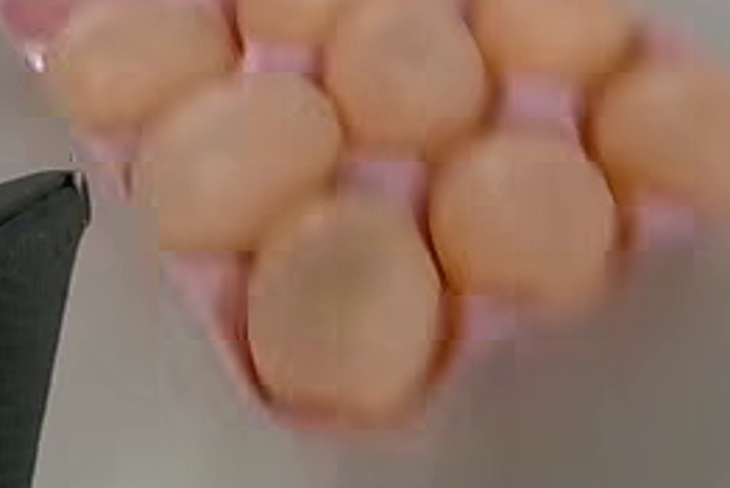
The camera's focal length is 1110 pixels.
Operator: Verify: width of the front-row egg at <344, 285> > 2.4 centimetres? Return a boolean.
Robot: True
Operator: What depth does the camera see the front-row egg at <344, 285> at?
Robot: The camera is 22 centimetres from the front-row egg at <344, 285>.
